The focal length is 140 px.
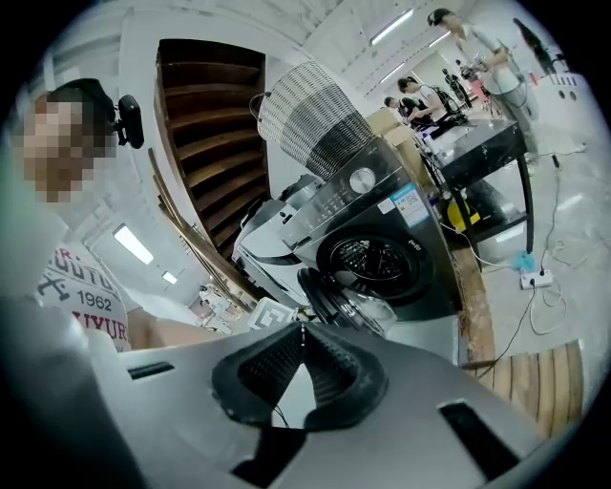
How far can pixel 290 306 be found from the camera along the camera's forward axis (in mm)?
1329

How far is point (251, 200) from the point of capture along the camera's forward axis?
193.7cm

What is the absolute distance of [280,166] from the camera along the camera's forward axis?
1.832 m

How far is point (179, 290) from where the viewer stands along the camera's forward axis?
3.050 meters

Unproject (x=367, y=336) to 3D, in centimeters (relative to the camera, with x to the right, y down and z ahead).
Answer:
(3.8, 5.6, 7.9)

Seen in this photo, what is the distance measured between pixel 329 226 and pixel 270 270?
29.05 inches

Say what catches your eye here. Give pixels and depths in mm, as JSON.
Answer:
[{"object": "machine", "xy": [382, 239], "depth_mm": 425}]

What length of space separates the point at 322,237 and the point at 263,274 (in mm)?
793

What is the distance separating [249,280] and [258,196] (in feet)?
4.101

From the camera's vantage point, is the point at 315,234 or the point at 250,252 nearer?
the point at 315,234

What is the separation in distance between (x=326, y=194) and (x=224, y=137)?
158.2 cm

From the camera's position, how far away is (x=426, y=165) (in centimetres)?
84.8

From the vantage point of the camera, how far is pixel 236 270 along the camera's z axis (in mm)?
1780

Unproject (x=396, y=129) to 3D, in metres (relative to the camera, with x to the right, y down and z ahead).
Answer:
(0.572, -0.756, 0.667)

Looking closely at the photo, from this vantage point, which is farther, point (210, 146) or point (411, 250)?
point (210, 146)

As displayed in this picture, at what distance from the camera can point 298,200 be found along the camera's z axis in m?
1.479

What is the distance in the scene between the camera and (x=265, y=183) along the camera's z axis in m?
2.122

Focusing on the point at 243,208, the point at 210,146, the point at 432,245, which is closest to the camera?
the point at 432,245
